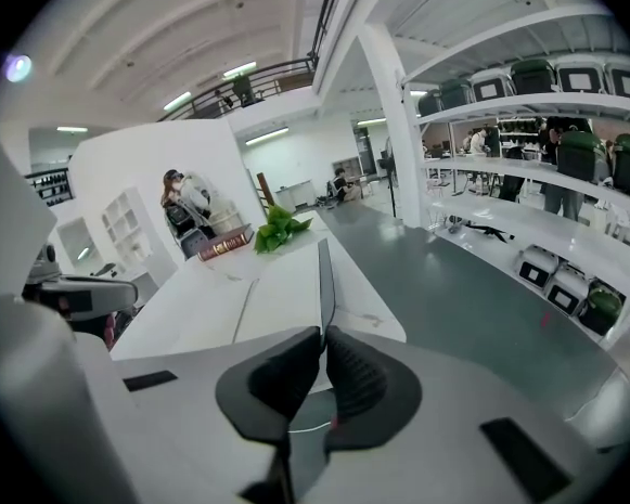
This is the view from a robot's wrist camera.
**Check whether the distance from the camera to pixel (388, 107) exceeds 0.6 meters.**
yes

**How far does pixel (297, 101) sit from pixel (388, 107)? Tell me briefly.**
Just about 2.69 meters.

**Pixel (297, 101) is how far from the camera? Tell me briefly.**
That's 2.81 meters.

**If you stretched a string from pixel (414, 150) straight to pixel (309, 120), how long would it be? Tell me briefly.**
Estimated: 3.85 meters.

